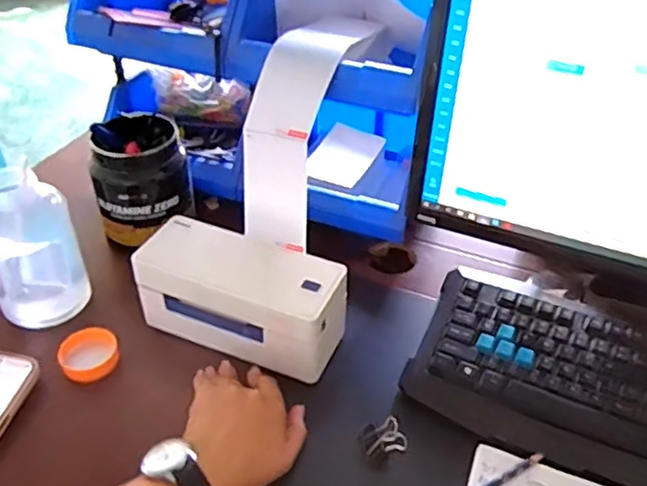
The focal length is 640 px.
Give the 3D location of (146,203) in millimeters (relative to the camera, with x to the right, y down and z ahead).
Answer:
(-205, -46, 738)

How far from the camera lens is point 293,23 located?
78.9 centimetres

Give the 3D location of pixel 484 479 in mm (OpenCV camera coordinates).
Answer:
(136, 200, 538)

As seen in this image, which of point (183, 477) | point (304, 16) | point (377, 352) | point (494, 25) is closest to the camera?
point (183, 477)

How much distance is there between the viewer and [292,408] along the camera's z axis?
57.6cm

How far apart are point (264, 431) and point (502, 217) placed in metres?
0.315

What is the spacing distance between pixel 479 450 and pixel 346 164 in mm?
412

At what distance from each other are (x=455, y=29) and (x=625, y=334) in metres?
0.338

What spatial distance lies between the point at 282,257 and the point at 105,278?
0.315 meters

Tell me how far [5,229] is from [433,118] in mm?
441

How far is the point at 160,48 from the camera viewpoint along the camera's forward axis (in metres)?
0.760

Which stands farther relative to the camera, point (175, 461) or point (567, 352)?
point (567, 352)

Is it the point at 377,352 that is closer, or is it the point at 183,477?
the point at 183,477

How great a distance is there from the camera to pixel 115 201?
740mm

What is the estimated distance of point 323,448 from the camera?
57.1cm

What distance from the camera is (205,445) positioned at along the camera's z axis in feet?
1.649

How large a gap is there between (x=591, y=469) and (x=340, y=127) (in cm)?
54.1

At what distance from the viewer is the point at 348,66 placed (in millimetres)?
652

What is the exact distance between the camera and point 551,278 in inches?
29.59

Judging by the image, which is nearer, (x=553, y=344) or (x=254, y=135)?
(x=553, y=344)

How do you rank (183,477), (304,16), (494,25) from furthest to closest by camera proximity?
(304,16), (494,25), (183,477)

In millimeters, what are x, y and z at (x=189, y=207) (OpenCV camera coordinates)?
(-165, -43, 782)

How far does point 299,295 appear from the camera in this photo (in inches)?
23.33
